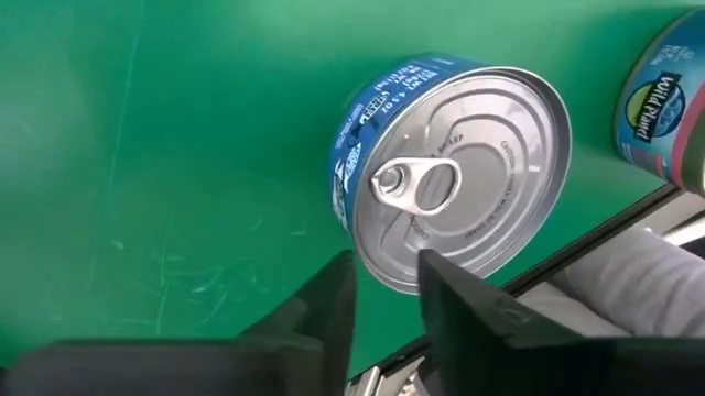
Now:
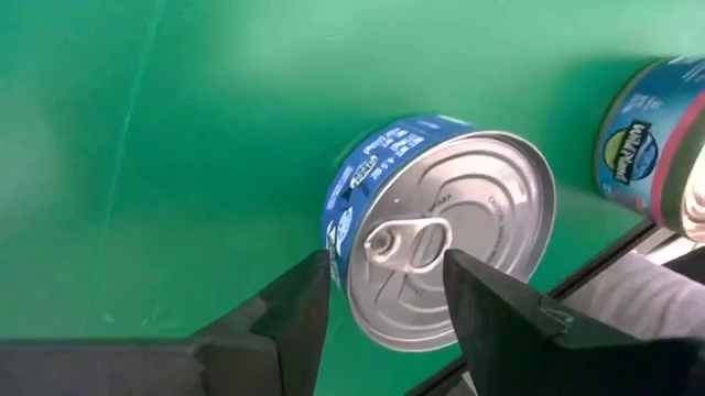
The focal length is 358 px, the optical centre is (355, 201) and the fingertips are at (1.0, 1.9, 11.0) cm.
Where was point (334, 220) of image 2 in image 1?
[342, 157]
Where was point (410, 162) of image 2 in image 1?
[422, 96]
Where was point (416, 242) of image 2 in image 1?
[424, 182]
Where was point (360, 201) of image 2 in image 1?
[369, 136]
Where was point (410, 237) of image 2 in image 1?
[419, 176]
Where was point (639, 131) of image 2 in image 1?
[667, 84]
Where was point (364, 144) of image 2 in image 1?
[375, 82]
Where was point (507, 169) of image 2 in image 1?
[522, 113]
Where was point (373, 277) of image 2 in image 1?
[380, 216]
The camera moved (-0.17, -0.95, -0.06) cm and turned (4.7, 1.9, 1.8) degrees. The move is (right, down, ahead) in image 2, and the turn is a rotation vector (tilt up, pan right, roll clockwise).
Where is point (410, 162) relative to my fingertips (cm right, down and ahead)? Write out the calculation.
In image 1: (422, 96)
Lens distortion: small
Without the rotation = (422, 96) rotated by (-4.7, -1.9, -1.8) degrees = (406, 126)
Shift in y = 126 − 162 = -36 px
Pixels from centre = 126 − 201 = -75 px
Depth = (focal length × move down − pixels from centre × move ahead) ÷ shift = (358 × (-0.95) − (-75) × (-0.06)) ÷ (-36) = (-340.1 − 4.5) ÷ (-36) = -344.6 ÷ (-36) = 9.6 cm
Right of the camera = (x − centre x) × depth ÷ focal length = (410 − 355) × 9.6 ÷ 358 = 1.5 cm
Down from the camera = (y − centre y) × depth ÷ focal length = (162 − 201) × 9.6 ÷ 358 = -1.0 cm
From the fingertips = (right, down, depth) − fingertips = (1.5, -1.0, 9.6) − (1.0, 1.9, 11.0) = (0.5, -2.9, -1.4) cm
Between the fingers? no
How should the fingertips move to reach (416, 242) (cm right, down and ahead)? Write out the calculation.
In image 1: (424, 182)
Lens distortion: small
Without the rotation = (424, 182) rotated by (-4.7, -1.9, -1.8) degrees = (412, 209)
Shift in y = 209 − 242 = -33 px
Pixels from centre = 209 − 201 = 8 px
Depth = (focal length × move down − pixels from centre × move ahead) ÷ shift = (358 × (-0.95) − 8 × (-0.06)) ÷ (-33) = (-340.1 − (-0.48)) ÷ (-33) = -339.62 ÷ (-33) = 10.3 cm
Right of the camera = (x − centre x) × depth ÷ focal length = (416 − 355) × 10.3 ÷ 358 = 1.8 cm
Down from the camera = (y − centre y) × depth ÷ focal length = (242 − 201) × 10.3 ÷ 358 = 1.2 cm
From the fingertips = (right, down, depth) − fingertips = (1.8, 1.2, 10.3) − (1.0, 1.9, 11.0) = (0.8, -0.7, -0.7) cm
Between the fingers? yes
